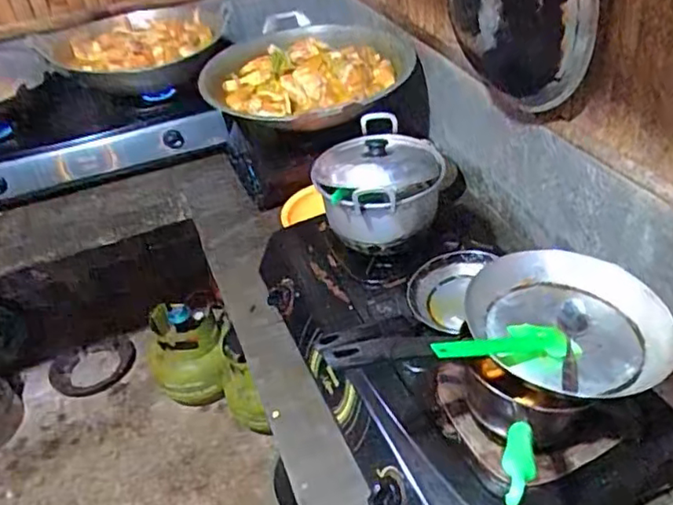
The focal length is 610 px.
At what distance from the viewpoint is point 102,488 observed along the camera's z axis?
1568mm

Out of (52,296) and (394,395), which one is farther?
(52,296)

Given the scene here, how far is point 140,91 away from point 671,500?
1.181 m

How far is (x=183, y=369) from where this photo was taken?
1.602 m

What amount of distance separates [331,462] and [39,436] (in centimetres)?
110.6

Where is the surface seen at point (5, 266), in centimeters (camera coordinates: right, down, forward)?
(-65.7, 2.9, 128.7)

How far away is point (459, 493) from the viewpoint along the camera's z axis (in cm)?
71.7

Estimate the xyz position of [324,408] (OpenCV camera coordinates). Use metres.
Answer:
(-0.016, 0.235, 0.923)

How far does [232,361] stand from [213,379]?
106 millimetres

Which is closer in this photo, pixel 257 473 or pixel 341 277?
pixel 341 277

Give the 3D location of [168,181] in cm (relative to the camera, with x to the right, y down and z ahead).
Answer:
(-36.7, -15.8, 138.8)

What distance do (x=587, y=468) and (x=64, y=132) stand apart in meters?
1.142

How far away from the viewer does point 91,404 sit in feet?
5.708

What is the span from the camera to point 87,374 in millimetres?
1799

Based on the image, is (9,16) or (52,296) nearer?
(9,16)

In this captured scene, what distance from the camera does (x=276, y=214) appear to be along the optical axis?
129.3 cm

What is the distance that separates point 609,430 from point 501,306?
7.72 inches

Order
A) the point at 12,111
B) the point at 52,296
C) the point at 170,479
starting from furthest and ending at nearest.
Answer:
1. the point at 52,296
2. the point at 170,479
3. the point at 12,111

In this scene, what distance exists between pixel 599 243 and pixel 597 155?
0.155 meters

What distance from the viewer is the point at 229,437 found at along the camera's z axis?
167.6cm

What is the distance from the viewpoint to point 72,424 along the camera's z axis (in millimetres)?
1698

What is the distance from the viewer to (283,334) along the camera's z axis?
1074 millimetres

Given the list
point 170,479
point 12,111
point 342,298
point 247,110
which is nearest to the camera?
point 342,298
